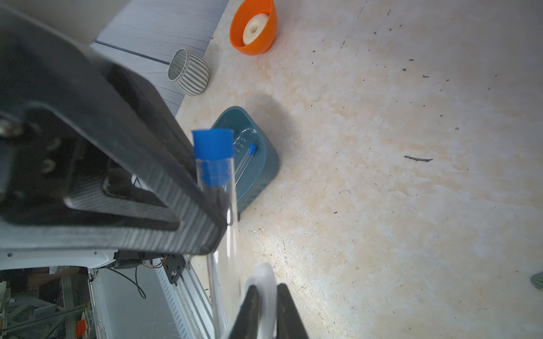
Q1. How far apart are the orange bowl seen at (254, 32) and the striped cup seen at (188, 72) in real space, point to point, in meters? Round it.
A1. 0.18

Q2. How wide is the striped cup seen at (188, 72) where the fingers would close on it, in meters? Round it.
A2. 0.11

Q3. Tell me: the white cloth seen at (266, 289) or the orange bowl seen at (254, 32), which is nearer the camera?
A3. white cloth

Q4. How far into the scene is the striped cup seen at (188, 72), counting from the camera, in meters? Round it.
A4. 0.46

